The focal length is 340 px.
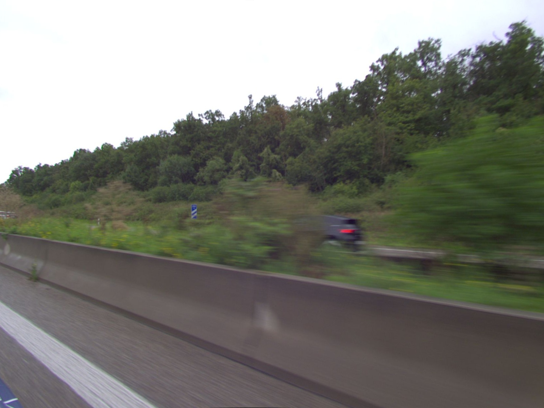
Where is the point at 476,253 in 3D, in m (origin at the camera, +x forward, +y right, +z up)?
(3.57, 2.07, -0.49)

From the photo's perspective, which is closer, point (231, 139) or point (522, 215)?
point (522, 215)

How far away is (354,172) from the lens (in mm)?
37586

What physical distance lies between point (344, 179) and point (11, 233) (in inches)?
1444

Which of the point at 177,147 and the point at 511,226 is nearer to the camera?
the point at 511,226

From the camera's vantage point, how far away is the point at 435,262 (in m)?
3.54

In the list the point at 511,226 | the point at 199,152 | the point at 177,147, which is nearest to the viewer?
the point at 511,226

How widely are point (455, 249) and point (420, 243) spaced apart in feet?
1.46

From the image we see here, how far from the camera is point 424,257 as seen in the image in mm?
3782

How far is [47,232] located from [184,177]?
5464cm

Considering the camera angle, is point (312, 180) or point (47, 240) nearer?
point (47, 240)

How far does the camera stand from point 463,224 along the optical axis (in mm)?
3629

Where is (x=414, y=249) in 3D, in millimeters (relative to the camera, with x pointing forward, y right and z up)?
(4392, 1784, -559)

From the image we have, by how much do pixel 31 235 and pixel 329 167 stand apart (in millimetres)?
36526

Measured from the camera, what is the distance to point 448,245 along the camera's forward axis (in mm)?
3814

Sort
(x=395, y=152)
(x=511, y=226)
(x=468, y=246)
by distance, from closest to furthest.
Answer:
(x=511, y=226), (x=468, y=246), (x=395, y=152)

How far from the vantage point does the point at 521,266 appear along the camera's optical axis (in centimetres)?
296

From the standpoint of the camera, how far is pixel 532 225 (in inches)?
127

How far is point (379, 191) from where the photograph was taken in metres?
33.1

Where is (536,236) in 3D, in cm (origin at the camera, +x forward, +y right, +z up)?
(329, 244, -29)

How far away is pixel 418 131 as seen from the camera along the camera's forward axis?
43.1 m

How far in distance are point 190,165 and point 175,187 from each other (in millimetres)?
11715

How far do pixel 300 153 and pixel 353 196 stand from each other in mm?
17908
